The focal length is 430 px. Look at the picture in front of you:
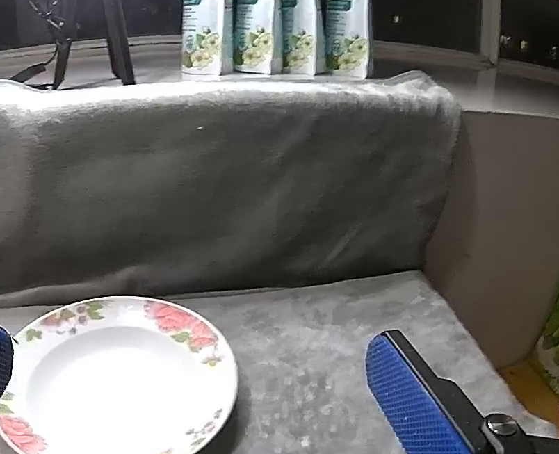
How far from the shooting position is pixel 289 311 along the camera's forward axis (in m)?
0.397

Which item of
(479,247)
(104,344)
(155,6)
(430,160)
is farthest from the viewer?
(155,6)

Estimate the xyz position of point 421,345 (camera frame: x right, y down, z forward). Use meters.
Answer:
(0.131, 0.105, 0.360)

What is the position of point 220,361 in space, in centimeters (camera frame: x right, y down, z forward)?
(-4.1, 9.8, 30.0)

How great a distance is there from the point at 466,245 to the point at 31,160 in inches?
19.04

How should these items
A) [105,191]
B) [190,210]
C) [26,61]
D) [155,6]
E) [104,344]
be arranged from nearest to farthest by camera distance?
[104,344]
[105,191]
[190,210]
[26,61]
[155,6]

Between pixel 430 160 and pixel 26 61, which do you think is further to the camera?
pixel 26 61

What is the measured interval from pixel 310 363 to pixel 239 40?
39.1 cm

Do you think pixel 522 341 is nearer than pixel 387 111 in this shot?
No

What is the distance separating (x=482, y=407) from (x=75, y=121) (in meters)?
0.407

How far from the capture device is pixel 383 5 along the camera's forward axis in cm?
111.1

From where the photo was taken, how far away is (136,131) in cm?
33.4

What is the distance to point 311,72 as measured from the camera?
52.5 centimetres

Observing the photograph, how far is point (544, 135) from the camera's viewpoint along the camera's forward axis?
45.9cm

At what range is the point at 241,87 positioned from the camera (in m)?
0.361

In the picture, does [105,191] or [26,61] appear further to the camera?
[26,61]

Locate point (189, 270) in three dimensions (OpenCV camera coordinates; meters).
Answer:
(-0.086, 0.043, 0.408)

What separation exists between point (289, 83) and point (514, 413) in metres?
0.357

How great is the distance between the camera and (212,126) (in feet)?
1.146

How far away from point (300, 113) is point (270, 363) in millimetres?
211

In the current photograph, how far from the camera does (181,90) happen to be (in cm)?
34.8

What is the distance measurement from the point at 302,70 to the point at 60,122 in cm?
32.5

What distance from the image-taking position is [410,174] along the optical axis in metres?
0.416
